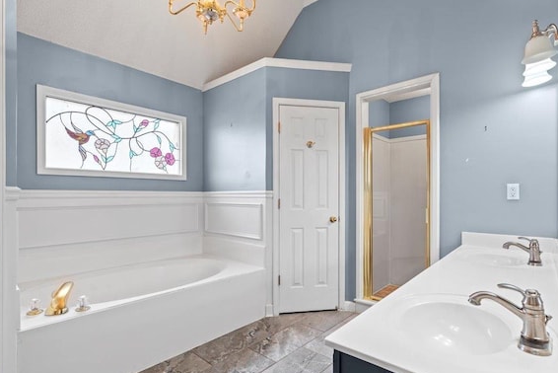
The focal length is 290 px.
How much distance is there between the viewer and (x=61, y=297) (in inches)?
67.4

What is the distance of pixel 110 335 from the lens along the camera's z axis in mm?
1771

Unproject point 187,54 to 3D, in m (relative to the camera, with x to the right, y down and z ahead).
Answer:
(-0.94, -1.37, 3.09)

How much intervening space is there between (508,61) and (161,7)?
2790 millimetres

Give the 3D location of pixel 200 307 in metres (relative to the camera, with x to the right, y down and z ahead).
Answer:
(-0.60, 0.93, 2.21)

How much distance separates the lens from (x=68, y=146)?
101 inches

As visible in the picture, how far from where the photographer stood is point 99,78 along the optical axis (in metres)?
2.70

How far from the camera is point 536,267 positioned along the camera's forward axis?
54.5 inches

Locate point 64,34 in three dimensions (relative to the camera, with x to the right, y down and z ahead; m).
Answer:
(-1.74, -1.23, 2.44)

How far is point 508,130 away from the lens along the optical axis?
1.93 m

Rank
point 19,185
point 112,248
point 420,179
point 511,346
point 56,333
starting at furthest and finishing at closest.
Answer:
1. point 420,179
2. point 112,248
3. point 19,185
4. point 56,333
5. point 511,346

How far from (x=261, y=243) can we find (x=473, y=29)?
2.42m

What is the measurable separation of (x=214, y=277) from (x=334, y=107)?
1931 mm

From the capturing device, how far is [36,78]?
2.38 meters

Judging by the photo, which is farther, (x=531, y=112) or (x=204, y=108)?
(x=204, y=108)

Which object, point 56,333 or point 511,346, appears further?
point 56,333

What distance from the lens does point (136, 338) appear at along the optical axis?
1.87 meters

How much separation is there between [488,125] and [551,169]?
462 mm

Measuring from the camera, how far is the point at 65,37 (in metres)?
2.47

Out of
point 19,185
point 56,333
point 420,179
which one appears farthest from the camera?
point 420,179

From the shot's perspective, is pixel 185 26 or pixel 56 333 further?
pixel 185 26

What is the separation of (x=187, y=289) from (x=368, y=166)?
1.94 m

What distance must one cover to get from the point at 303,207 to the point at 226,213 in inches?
34.5
